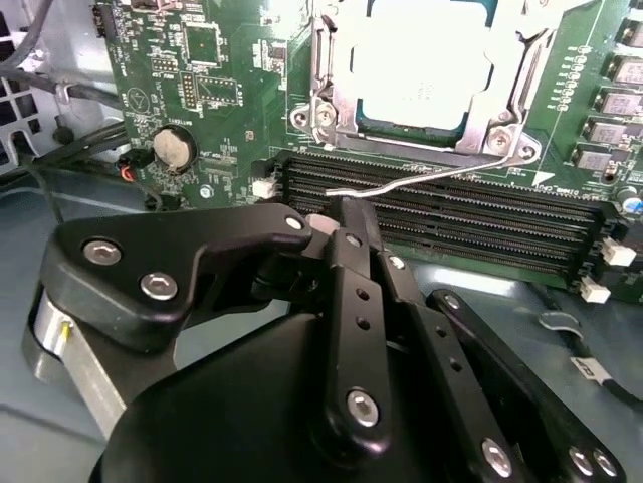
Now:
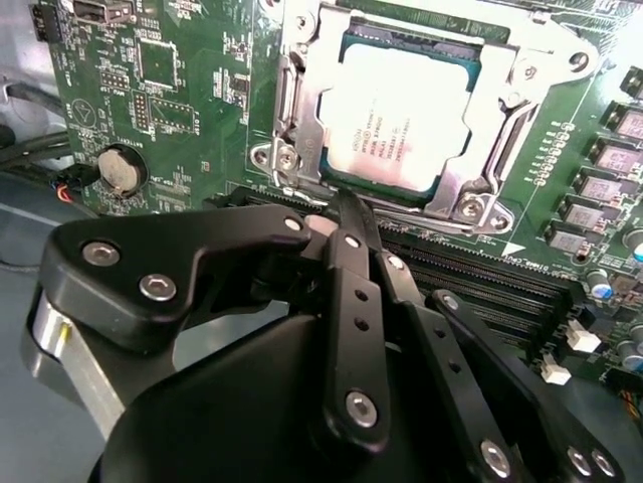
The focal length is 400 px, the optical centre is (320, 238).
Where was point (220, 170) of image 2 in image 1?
[263, 137]
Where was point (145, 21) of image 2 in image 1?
[189, 6]
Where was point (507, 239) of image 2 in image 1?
[536, 169]
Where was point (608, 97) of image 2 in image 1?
[620, 15]
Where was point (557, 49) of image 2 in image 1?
out of view
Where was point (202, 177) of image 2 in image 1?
[247, 146]
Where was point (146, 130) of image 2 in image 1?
[194, 108]
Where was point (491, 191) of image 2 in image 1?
[517, 121]
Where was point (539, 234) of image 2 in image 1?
[566, 159]
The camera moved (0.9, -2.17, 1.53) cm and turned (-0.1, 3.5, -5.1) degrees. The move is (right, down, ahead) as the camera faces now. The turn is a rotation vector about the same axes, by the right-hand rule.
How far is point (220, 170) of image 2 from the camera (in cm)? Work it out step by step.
Same point in image 1: (263, 137)
Lens distortion: small
With the camera's turn undone = (263, 137) rotated by (0.1, -3.5, 5.1) degrees = (247, 129)
Parallax in y = 129 − 170 = -41 px
Pixels from centre = 129 − 238 = -109 px
Depth = (focal length × move down − pixels from centre × move ahead) ÷ parallax = (400 × (-2.17) − (-109) × 1.53) ÷ (-41) = (-868 − (-166.77)) ÷ (-41) = -701.23 ÷ (-41) = 17.1 cm
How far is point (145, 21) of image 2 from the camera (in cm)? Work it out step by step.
Same point in image 1: (189, 6)
Lens distortion: small
With the camera's turn undone = (189, 6) rotated by (0.1, -3.5, 5.1) degrees = (183, -12)
Parallax in x = 183 − 145 = 38 px
Pixels from centre = 183 − 320 = -137 px
Depth = (focal length × move right − pixels from centre × move ahead) ÷ parallax = (400 × 0.9 − (-137) × 1.53) ÷ 38 = (360 − (-209.61)) ÷ 38 = 569.61 ÷ 38 = 15.0 cm
